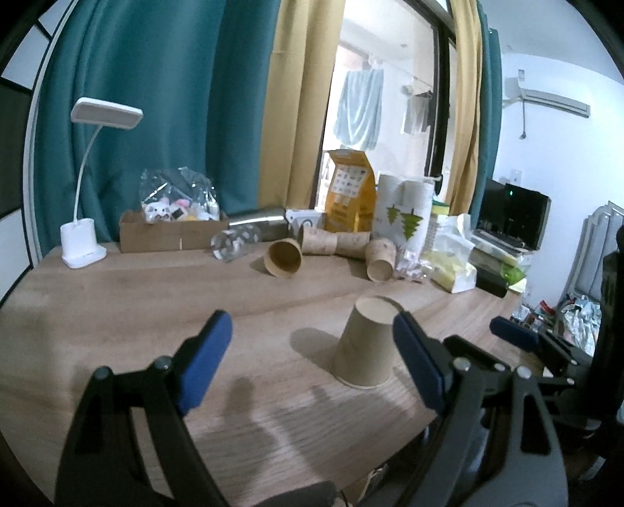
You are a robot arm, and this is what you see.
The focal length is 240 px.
**Compared to the wooden table located at (156, 296), how much farther from the lens is the point at (313, 189), in inches?**
15.7

**Determine whether the point at (106, 288) is located at a distance greater than 7 inches from the camera. (yes/no)**
yes

**Depth reading at the point at (121, 347), in inches?**
7.7

**Depth of the brown paper cup located at (365, 343) from the viewer, in inches?**
8.2

**depth from camera for the point at (208, 107)
In inches, please.**
19.7

**Estimate depth: the point at (203, 387). In inches, please.**
2.9

**What's the depth to the point at (183, 134), in inches?**
18.9

